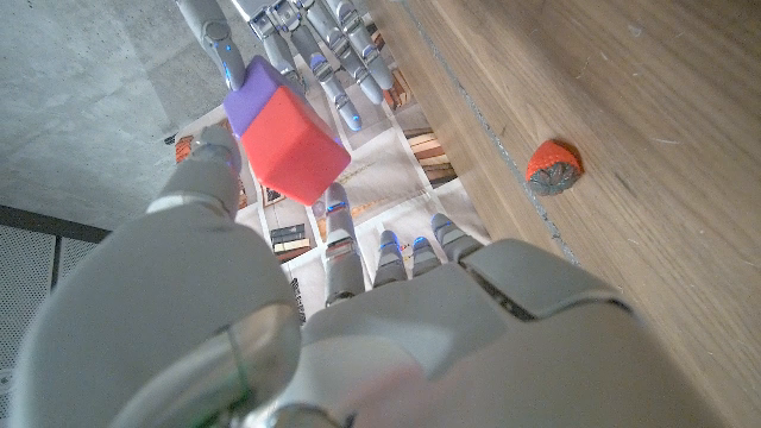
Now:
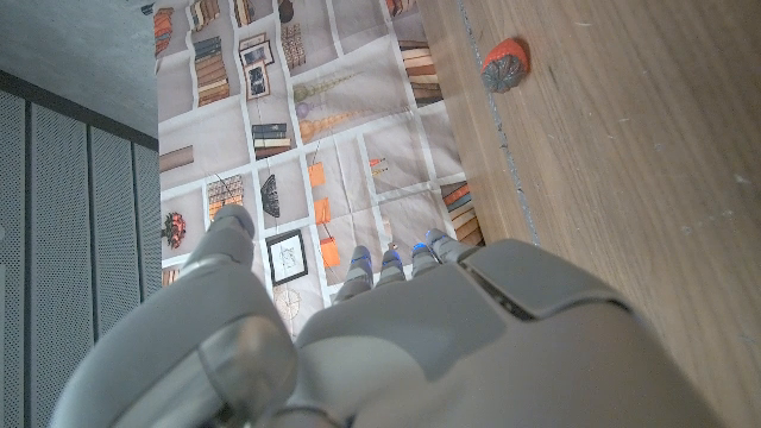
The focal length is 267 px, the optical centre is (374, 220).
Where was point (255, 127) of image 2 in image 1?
[273, 232]
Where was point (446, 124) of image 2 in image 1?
[466, 200]
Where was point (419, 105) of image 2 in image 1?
[434, 186]
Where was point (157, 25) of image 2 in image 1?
[178, 152]
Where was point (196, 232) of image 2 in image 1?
hidden
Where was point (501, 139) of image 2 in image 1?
[549, 229]
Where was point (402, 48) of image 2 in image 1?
[408, 136]
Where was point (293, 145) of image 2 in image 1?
[312, 245]
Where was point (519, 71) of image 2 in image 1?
[573, 176]
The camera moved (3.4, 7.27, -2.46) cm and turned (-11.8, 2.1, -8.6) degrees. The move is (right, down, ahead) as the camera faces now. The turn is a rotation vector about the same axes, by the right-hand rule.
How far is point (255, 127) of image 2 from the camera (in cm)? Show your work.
Match in image 1: (273, 232)
Lens distortion: small, but non-square pixels can throw off triangulation
Depth ≈ 73.1 cm
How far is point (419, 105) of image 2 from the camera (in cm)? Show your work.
Match in image 1: (434, 186)
Lens distortion: small, but non-square pixels can throw off triangulation
Depth ≈ 65.9 cm
